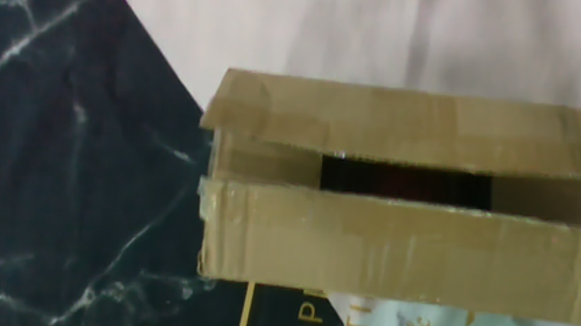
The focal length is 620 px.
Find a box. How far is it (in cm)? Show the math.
Location: (514, 259)
Opposite edges: (394, 299), (420, 92)
Span in pixels = sqrt((420 - 394)^2 + (299 - 92)^2) = 209 px
Real span: about 11.2 cm
Distance = focal length * real span / span in pixels = 620 * 11.2 / 209 = 33.2 cm
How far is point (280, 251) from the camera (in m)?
0.33
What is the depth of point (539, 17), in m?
0.47
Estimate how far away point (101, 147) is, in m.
0.47
